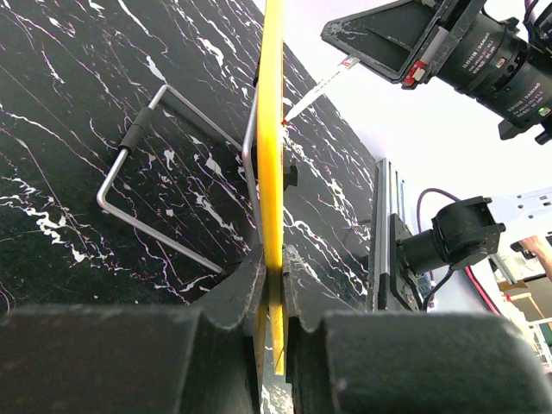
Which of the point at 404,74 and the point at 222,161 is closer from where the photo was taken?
the point at 404,74

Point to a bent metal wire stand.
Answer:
(136,130)

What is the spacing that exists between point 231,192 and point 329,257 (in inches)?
5.98

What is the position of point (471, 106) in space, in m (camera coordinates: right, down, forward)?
(0.400, -0.214, 0.686)

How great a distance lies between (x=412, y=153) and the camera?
779 mm

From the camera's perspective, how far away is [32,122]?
21.1 cm

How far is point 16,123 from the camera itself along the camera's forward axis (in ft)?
0.667

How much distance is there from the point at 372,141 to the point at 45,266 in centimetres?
71.5

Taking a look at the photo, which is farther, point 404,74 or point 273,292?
point 404,74

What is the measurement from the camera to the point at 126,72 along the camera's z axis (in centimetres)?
29.1

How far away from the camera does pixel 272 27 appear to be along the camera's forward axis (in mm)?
114

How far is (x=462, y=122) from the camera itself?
28.05 inches

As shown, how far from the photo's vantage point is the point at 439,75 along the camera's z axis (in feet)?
0.978

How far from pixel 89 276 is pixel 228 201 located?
0.144 meters

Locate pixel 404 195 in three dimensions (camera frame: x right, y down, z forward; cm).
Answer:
(28.8, -3.4, 76.2)

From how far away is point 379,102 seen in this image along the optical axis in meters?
0.717

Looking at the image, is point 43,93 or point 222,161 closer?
point 43,93

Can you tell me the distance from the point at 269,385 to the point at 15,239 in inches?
7.70
